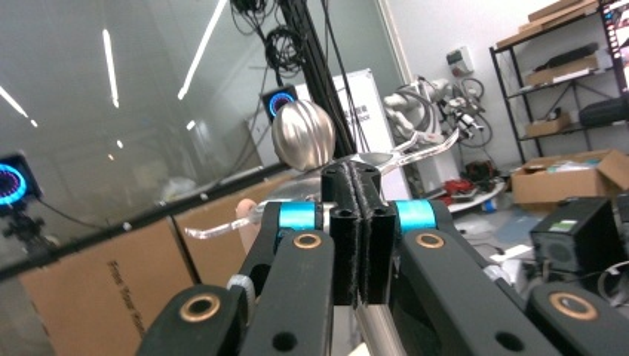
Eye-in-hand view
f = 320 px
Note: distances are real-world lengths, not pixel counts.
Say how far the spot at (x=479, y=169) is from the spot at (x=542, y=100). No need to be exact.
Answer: Around 79 centimeters.
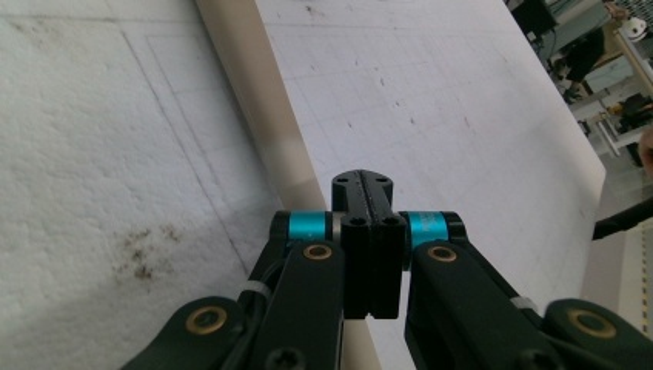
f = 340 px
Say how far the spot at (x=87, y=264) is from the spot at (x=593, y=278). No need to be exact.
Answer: Around 38 centimeters.
